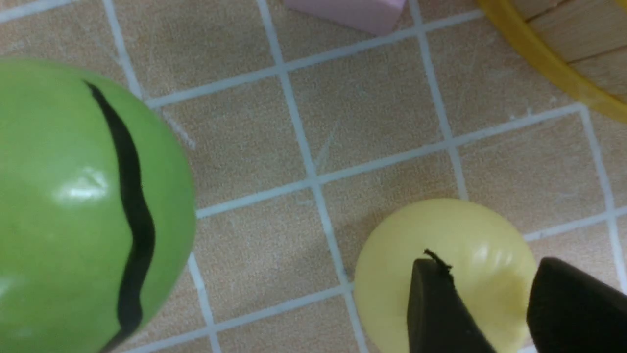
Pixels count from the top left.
The distance from the camera to the spot at pixel (x=410, y=213) is 0.13 m.
From the lens, the spot at pixel (x=19, y=135) is about 0.08 m away.
Looking at the spot at pixel (x=190, y=133) and the spot at pixel (x=132, y=117), what sits nearer the lens is the spot at pixel (x=132, y=117).
Depth comparison of the spot at pixel (x=39, y=169) and the spot at pixel (x=548, y=108): the farther is the spot at pixel (x=548, y=108).
Measured from the camera, the spot at pixel (x=609, y=242) is 0.16 m away.
